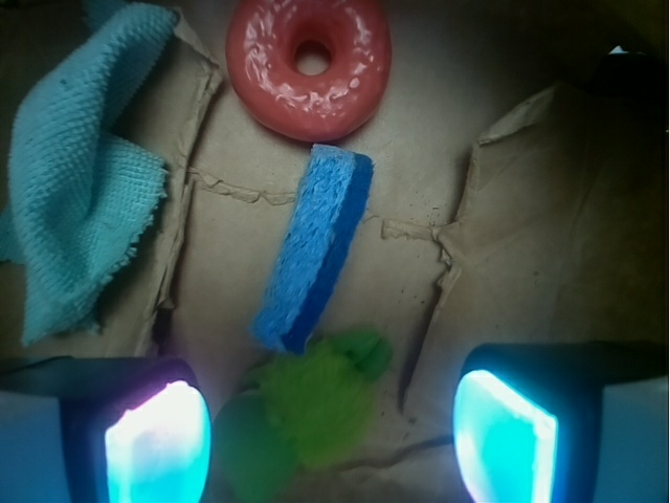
How much distance separates the camera from the spot at (95, 88)? (in centimeters)
8.1 centimeters
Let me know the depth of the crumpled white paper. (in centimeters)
not in frame
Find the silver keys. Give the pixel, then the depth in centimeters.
not found
Give me the range from the camera to the teal cloth. (in centimeters)
8.6 centimeters
What depth would a depth sensor at the camera report for the spot at (429, 23)? (in centimeters)
10.2 centimeters
